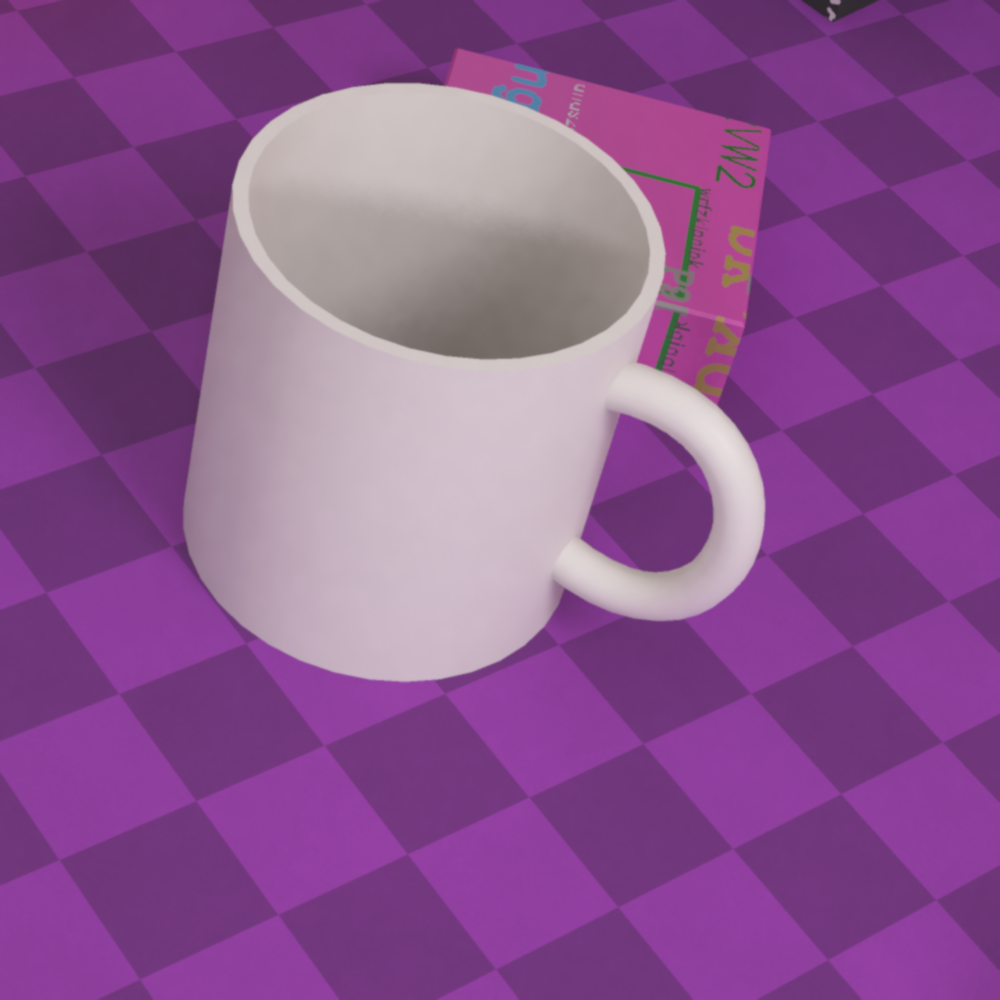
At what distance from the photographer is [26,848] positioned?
469mm

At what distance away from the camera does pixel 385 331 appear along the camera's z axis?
1.819ft

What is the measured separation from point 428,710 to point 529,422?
0.243 ft

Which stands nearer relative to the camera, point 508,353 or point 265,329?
point 265,329

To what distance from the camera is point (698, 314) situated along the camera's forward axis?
0.57 meters

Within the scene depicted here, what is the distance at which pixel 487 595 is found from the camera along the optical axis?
19.81 inches

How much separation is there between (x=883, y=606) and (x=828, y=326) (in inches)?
3.62

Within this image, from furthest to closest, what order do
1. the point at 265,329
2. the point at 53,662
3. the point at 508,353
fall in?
the point at 508,353
the point at 53,662
the point at 265,329

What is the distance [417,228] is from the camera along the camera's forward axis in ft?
1.75

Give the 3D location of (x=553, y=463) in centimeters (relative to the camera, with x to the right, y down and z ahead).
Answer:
(1.0, -0.7, 48.2)

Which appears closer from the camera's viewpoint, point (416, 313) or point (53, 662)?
point (53, 662)

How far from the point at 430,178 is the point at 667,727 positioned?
12.4 centimetres

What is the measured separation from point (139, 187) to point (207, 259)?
1.14 inches

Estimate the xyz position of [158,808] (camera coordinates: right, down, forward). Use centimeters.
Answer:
(-6.5, 5.9, 48.2)

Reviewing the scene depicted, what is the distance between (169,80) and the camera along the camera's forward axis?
0.64 m

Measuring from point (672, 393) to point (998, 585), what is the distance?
12.9 centimetres

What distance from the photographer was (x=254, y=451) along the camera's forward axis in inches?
19.17

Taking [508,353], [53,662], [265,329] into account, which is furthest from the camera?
[508,353]

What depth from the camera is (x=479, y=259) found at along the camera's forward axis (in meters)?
0.54

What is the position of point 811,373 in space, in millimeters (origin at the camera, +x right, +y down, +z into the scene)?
(75, -30, 608)

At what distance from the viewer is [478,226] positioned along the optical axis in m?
0.53

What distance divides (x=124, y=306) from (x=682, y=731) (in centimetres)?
16.4

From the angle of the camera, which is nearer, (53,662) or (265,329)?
(265,329)
